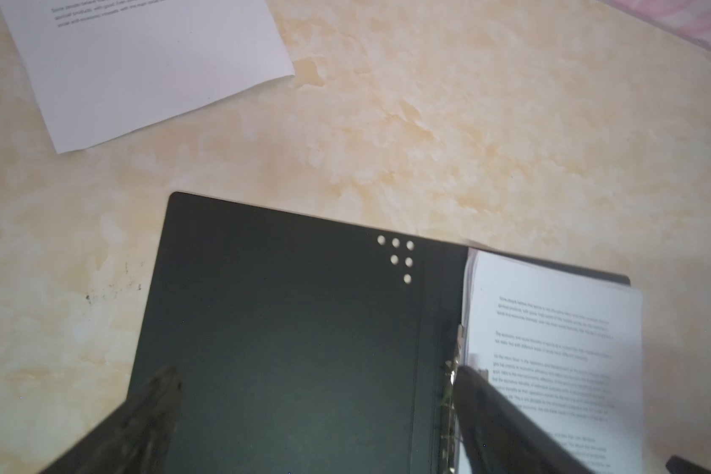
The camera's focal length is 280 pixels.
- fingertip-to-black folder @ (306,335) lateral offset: Left by 0.5 centimeters
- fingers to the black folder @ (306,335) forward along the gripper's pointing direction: 11.3 centimeters
